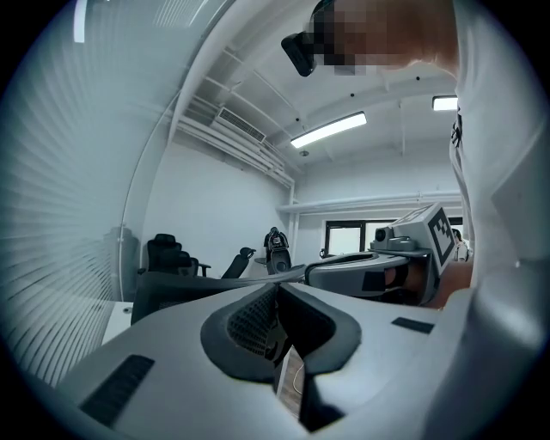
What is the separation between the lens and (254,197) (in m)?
2.78

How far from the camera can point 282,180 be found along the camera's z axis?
306.0 cm

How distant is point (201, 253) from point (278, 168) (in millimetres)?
2283

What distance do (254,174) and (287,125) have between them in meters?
1.24

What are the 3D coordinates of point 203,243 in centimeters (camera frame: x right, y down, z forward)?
(-120.6, 40.8, 197.4)

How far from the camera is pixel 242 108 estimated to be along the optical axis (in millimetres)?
1810

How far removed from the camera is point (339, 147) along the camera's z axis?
8.185ft

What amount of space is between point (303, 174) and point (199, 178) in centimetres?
258.1

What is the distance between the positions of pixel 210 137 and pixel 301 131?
5.438 ft

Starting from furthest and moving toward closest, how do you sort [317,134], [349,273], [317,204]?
[317,204] > [317,134] > [349,273]

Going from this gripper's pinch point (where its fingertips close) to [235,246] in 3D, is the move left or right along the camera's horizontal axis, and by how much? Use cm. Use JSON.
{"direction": "left", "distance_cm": 77.4}

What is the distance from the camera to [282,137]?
242.7 cm

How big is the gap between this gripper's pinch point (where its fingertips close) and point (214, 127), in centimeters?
249.1

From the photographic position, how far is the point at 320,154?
9.095 feet

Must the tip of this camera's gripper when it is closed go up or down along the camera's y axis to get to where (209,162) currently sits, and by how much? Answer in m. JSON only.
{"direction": "up", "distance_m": 1.078}

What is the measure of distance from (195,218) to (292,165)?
2463mm

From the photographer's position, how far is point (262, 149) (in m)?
2.43

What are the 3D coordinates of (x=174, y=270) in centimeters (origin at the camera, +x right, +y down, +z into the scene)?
(-118.9, 60.4, 124.4)

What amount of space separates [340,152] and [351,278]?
3.28m

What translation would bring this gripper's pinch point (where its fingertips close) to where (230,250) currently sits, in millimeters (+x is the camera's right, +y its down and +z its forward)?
(-851, 535, 2208)

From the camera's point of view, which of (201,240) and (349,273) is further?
(201,240)

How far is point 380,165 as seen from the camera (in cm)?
225.7

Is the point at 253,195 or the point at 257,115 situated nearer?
the point at 257,115

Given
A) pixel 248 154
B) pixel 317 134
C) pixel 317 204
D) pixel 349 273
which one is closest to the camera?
pixel 349 273

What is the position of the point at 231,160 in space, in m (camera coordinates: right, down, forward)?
(-0.893, -1.195, 2.416)

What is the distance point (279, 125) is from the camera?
2112 mm

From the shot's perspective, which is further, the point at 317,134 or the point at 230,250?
the point at 230,250
